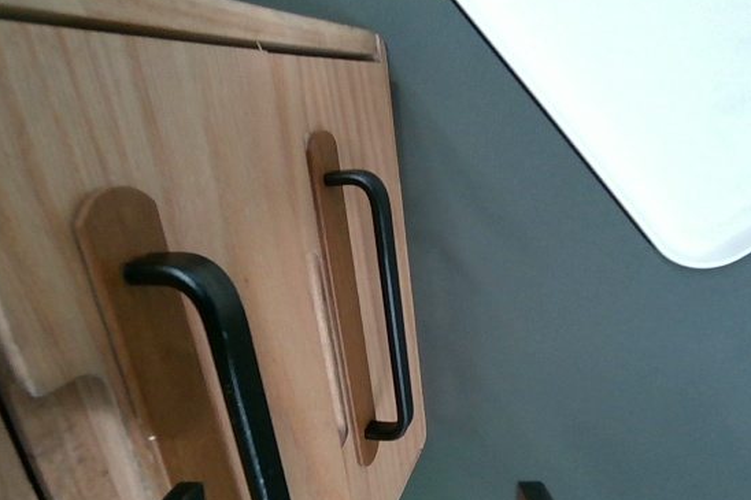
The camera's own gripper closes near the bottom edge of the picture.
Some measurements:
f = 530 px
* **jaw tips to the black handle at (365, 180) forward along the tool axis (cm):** 14
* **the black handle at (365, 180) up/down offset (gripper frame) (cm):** up 10
